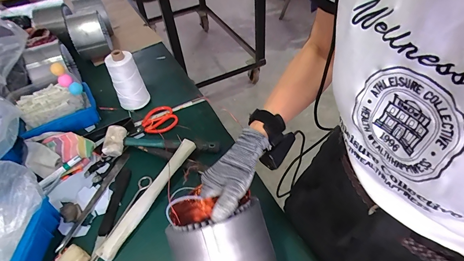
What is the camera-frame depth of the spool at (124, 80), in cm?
81.2
